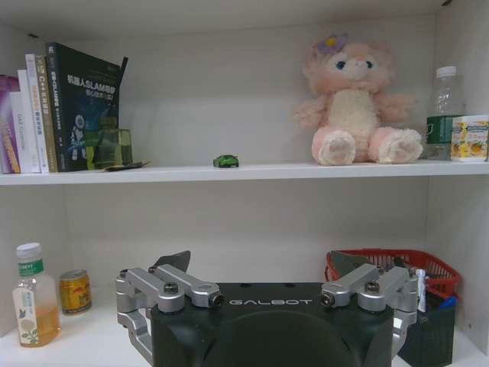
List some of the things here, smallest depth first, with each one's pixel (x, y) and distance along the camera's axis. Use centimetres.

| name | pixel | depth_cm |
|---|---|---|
| black box | [429, 342] | 49.8 |
| clear water bottle | [447, 103] | 56.9 |
| red plastic basket | [442, 280] | 57.5 |
| green toy car | [224, 160] | 58.0 |
| plastic juice bottle | [34, 296] | 58.2 |
| book | [40, 60] | 59.1 |
| book | [30, 59] | 59.2 |
| pink plush toy | [348, 81] | 59.3 |
| book | [23, 77] | 59.7 |
| book | [22, 147] | 62.4 |
| book | [8, 152] | 63.2 |
| book | [83, 87] | 65.4 |
| green transparent box | [108, 146] | 66.4 |
| yellow drink can | [75, 292] | 69.8 |

